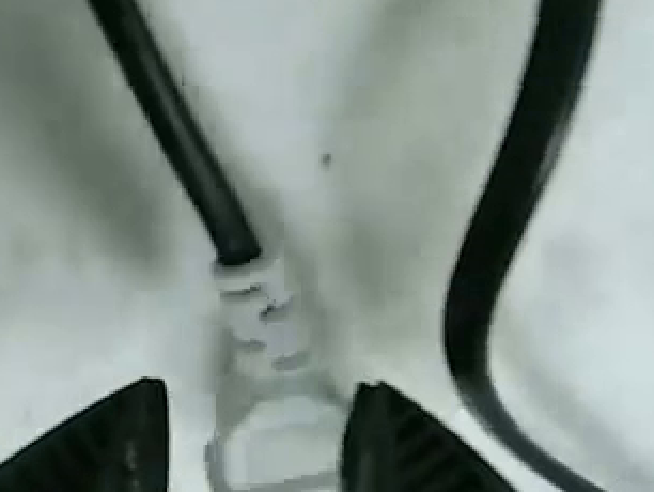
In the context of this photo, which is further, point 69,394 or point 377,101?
point 69,394

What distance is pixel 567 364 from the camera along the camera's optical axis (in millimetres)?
127

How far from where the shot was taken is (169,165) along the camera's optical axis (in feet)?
0.37

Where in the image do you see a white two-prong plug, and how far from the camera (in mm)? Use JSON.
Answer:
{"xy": [274, 422], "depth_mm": 126}

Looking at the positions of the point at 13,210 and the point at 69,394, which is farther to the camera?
the point at 69,394

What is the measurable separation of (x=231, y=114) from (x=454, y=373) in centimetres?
4.3

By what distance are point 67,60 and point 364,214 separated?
0.04 metres

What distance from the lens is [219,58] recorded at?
0.10 meters

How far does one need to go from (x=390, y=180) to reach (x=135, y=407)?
0.04 meters

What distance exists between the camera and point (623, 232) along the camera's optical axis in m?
0.11

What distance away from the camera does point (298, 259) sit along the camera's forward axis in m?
0.12

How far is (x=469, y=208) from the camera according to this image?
113mm

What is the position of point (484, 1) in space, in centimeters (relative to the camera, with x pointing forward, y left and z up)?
(9.8, -1.5, 2.4)

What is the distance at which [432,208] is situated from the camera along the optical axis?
113mm

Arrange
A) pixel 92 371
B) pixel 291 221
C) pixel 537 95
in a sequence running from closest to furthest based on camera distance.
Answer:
pixel 537 95, pixel 291 221, pixel 92 371

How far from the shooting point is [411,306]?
124 mm

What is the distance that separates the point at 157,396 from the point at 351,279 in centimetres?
3.0

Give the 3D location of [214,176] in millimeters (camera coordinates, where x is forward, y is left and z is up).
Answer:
(111, 13, 8)
